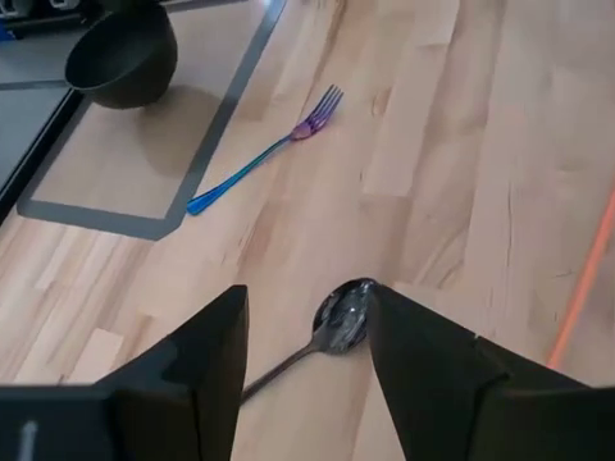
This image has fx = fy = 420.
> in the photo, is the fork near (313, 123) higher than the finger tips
Yes.
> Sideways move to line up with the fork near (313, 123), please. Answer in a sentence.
To line the gripper up with the fork, it needs to move 3 centimeters right.
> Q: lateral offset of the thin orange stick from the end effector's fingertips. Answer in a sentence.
The left-right offset of the thin orange stick with respect to the end effector is 21 centimeters right.
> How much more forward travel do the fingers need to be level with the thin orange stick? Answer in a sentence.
The forward offset of the thin orange stick from the gripper's fingertips along the tool axis is 16 centimeters.
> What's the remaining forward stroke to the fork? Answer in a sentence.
Ignoring sideways offset, the fork is ahead of the fingertips along the gripper's axis by 36 centimeters.
